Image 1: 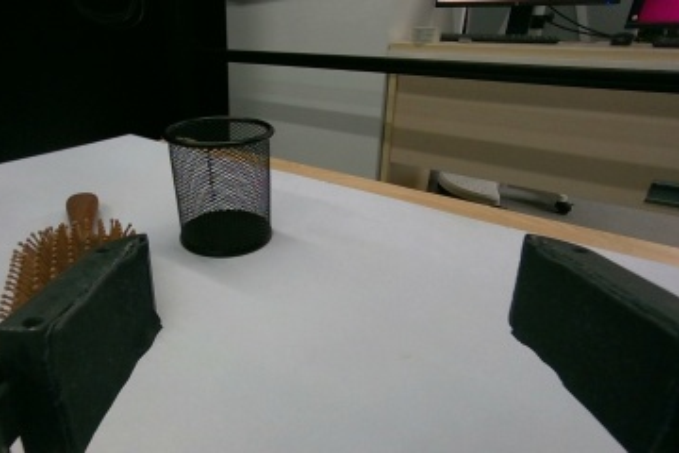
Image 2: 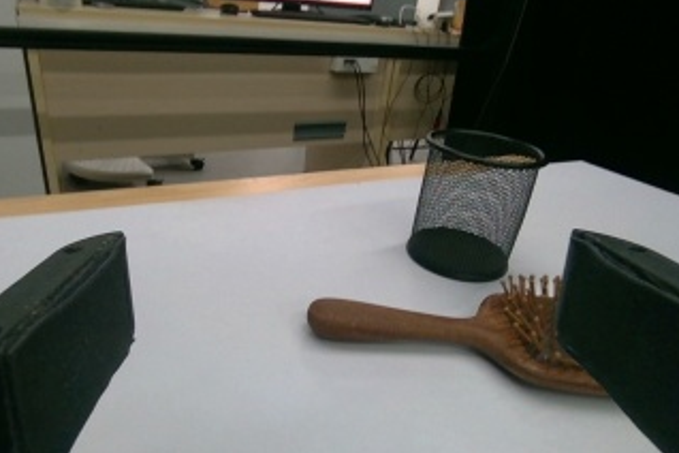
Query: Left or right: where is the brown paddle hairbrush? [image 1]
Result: left
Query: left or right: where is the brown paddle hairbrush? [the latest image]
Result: right
